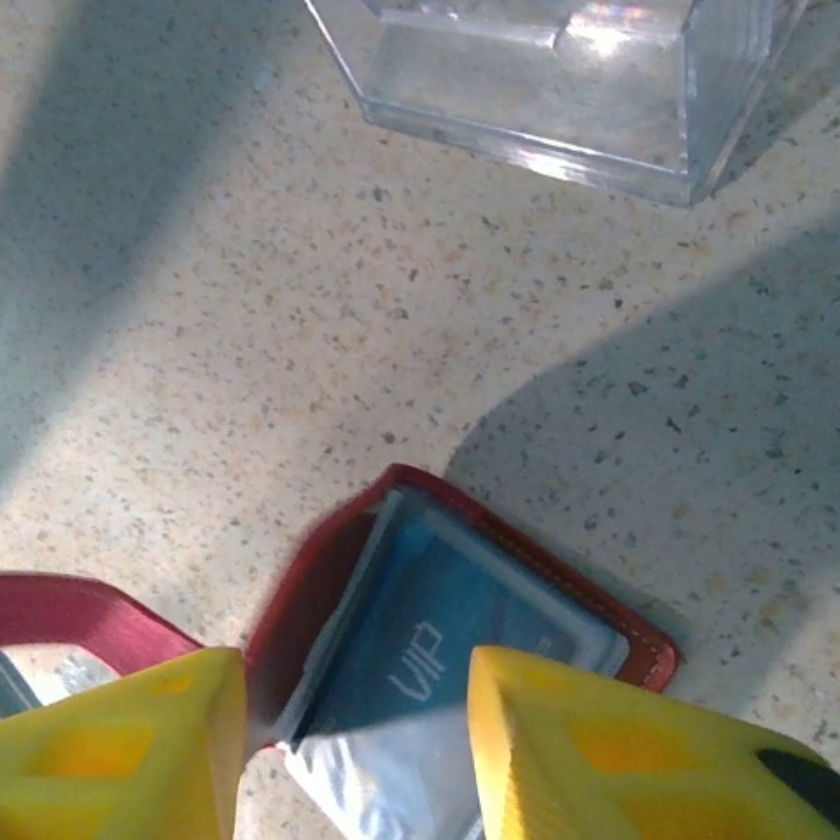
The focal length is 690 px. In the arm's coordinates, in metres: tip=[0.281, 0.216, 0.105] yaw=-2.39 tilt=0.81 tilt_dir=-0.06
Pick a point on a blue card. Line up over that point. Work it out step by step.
Blue card: pixel (422, 634)
Spot straight below the gripper: (560, 601)
Error right in the picture ≈ -0.036 m
Error up in the picture ≈ -0.010 m
Picture right, in the arm's axes = (cos(yaw), sin(yaw)) = (cos(-2.39), sin(-2.39)) = (-0.731, -0.683)
Picture up, in the arm's axes = (-sin(yaw), cos(yaw)) = (0.683, -0.731)
Move = error right · picture right + error up · picture up = -0.036 · (-0.731, -0.683) + (-0.010) · (0.683, -0.731) = (0.019, 0.032) m
Target = tip + move = (0.281, 0.216) + (0.019, 0.032) = (0.300, 0.248) m
Distance to move = √(0.019² + 0.032²) = 0.037 m
Lined up to begin with (within 0.02 m)? 0.037 ≥ 0.02, so no
